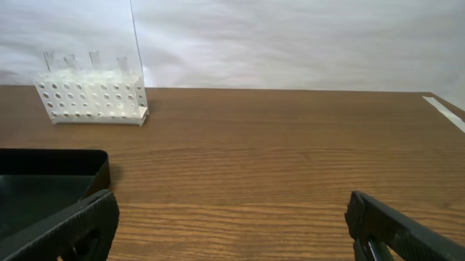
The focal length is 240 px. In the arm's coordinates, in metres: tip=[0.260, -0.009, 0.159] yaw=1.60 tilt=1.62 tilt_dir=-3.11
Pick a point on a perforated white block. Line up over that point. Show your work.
Perforated white block: pixel (100, 97)
Spot straight below the gripper: below the image
Gap right in the image ≈ -0.263 m
Gap up in the image ≈ 0.322 m
Image right, in the arm's axes = (cos(yaw), sin(yaw)) = (cos(1.60), sin(1.60)) = (-0.029, 1.000)
Image up, in the arm's axes = (-sin(yaw), cos(yaw)) = (-1.000, -0.029)
Move = gap right × image right + gap up × image up = -0.263 × (-0.029, 1.000) + 0.322 × (-1.000, -0.029) = (-0.314, -0.272) m
Target = tip + move = (0.260, -0.009) + (-0.314, -0.272) = (-0.054, -0.281) m
Length of the move = √((-0.314)² + (-0.272)²) = 0.415 m
Lined up already (within 0.02 m)? 0.415 ≥ 0.02, so no
